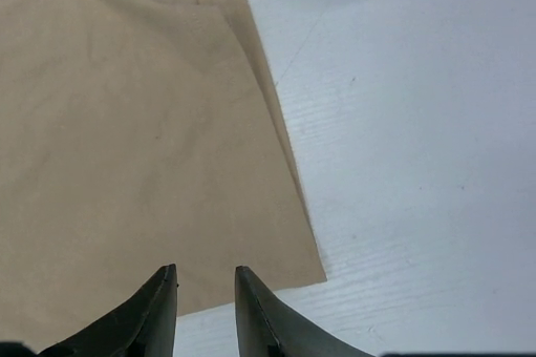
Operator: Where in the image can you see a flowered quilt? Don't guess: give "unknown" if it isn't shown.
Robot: unknown
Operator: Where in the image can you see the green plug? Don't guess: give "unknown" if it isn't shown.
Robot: unknown
Operator: distance gripper fingertips→the tan cloth at (52, 125)? Don't guess: give "unknown" if it isn't shown.
Robot: 7.6 inches.
